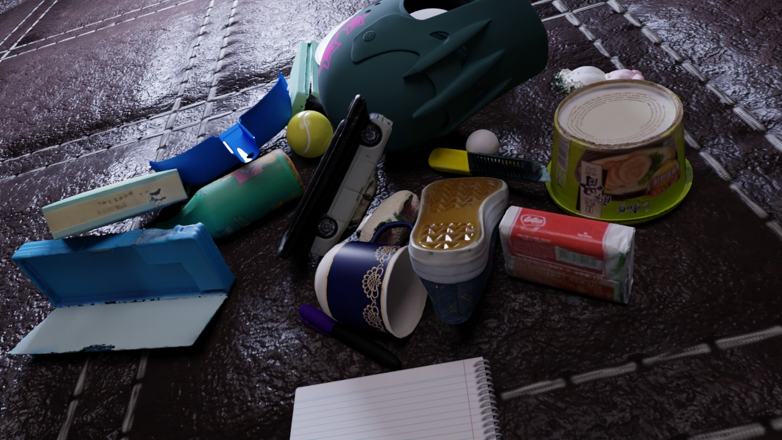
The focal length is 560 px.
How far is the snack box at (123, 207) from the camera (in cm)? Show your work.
Edge pixels: (47, 223), (182, 181)
True size ≈ 17.6 cm
Size in the image = sqrt((182 - 47)^2 + (223 - 181)^2) = 141 px
Distance from the camera = focal length * true size / size in the image = 560 * 17.6 / 141 = 69.9 cm
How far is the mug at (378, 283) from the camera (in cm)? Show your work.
Edge pixels: (314, 289), (426, 289)
True size ≈ 10.7 cm
Size in the image = 426 - 314 = 112 px
Distance from the camera = focal length * true size / size in the image = 560 * 10.7 / 112 = 53.5 cm
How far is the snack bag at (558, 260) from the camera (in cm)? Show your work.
Edge pixels: (500, 242), (633, 266)
True size ≈ 12.2 cm
Size in the image = sqrt((633 - 500)^2 + (266 - 242)^2) = 135 px
Distance from the camera = focal length * true size / size in the image = 560 * 12.2 / 135 = 50.6 cm
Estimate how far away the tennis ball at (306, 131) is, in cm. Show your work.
Edge pixels: (309, 110), (309, 158)
True size ≈ 6.7 cm
Size in the image = 158 - 110 = 48 px
Distance from the camera = focal length * true size / size in the image = 560 * 6.7 / 48 = 78.2 cm
